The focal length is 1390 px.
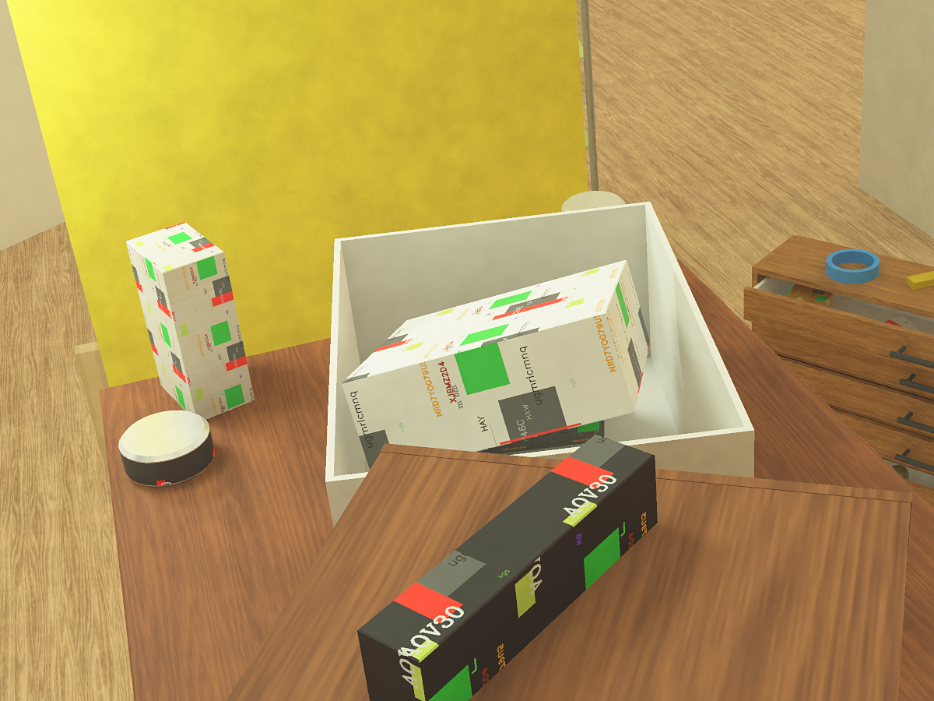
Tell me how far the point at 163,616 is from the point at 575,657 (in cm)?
55.1

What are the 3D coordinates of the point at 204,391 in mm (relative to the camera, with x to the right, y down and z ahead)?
(-258, 40, 1363)

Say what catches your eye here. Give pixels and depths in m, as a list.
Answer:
- box (510,577): 0.646 m

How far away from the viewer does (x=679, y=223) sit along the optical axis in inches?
149.06

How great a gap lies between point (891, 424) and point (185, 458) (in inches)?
65.71

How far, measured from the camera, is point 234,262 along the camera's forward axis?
5.871 feet

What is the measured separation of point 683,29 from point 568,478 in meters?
4.778

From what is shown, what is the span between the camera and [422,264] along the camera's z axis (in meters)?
1.323

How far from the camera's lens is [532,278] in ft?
4.389

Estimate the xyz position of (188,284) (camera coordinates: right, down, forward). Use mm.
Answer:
(-262, -62, 1309)

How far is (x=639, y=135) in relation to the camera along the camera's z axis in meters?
4.369

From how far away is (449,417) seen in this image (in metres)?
1.030

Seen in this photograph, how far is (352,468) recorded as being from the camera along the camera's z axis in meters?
1.129

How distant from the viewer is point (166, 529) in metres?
1.223

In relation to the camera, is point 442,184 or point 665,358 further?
point 442,184

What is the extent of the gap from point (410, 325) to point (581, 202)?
12.34 inches

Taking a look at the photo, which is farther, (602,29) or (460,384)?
(602,29)

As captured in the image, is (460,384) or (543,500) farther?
(460,384)
